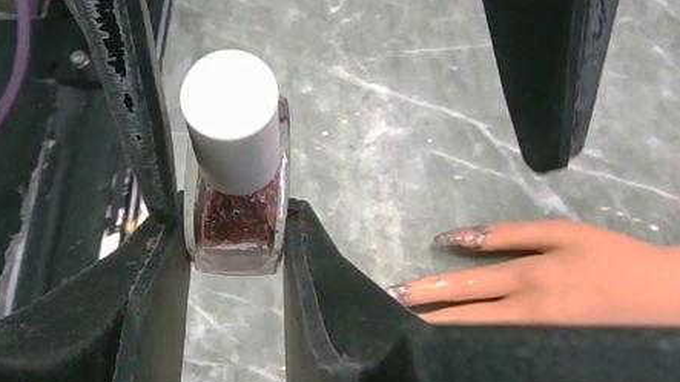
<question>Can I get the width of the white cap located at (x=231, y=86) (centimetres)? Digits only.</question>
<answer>1.4</answer>
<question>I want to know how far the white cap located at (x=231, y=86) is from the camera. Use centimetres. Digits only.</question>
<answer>10.5</answer>
